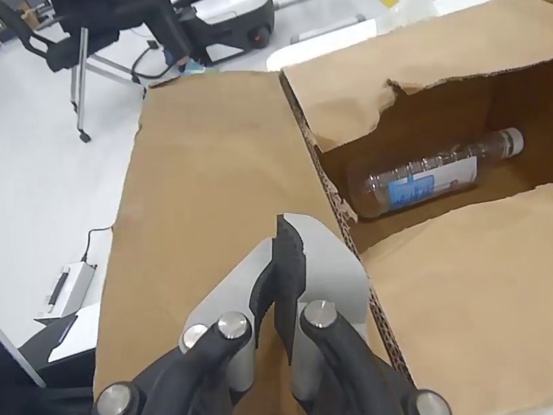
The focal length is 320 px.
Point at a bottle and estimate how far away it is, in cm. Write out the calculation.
Pixel: (440, 175)
Endpoints: (351, 198), (521, 150)
Size in the image = sqrt((521 - 351)**2 + (198 - 150)**2) = 177 px
Actual size ~ 18.7 cm
Depth = focal length * actual size / size in the image = 320 * 18.7 / 177 = 33.8 cm
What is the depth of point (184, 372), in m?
0.07
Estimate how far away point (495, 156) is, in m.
0.33
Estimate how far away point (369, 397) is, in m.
0.07
